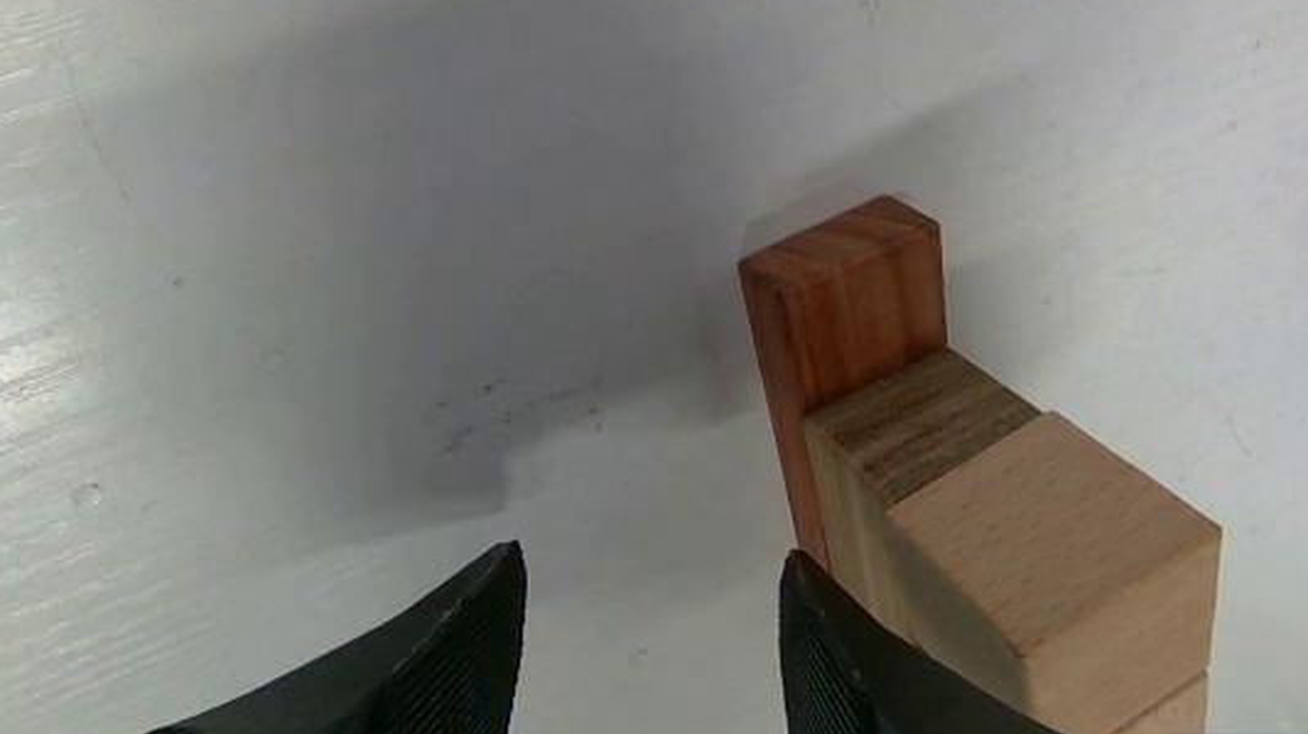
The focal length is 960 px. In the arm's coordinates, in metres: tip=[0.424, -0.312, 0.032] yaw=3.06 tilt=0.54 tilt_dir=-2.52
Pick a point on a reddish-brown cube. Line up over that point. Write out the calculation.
Reddish-brown cube: pixel (847, 305)
Going straight down, the gripper lands at: (598, 491)
Gap right in the image: about 0.037 m
Gap up in the image: about 0.035 m
Image right, in the arm's axes = (cos(yaw), sin(yaw)) = (cos(3.06), sin(3.06)) = (-0.997, 0.082)
Image up, in the arm's axes = (-sin(yaw), cos(yaw)) = (-0.082, -0.997)
Move = gap right * image right + gap up * image up = 0.037 * (-0.997, 0.082) + 0.035 * (-0.082, -0.997) = (-0.040, -0.032) m
Goal = tip + move = (0.424, -0.312) + (-0.040, -0.032) = (0.384, -0.344) m
Length of the move = sqrt((-0.040)^2 + (-0.032)^2) = 0.051 m
Lined up before the move (within 0.02 m)? 0.051 >= 0.02, so no
